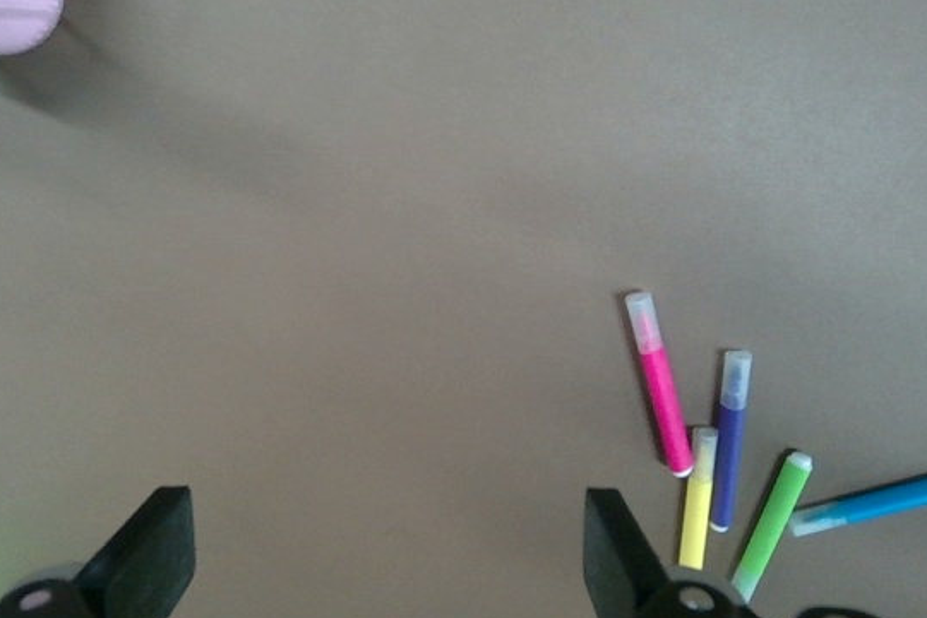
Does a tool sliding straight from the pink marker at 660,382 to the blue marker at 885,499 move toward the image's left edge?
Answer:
no
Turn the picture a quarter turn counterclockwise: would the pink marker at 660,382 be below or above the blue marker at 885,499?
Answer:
below
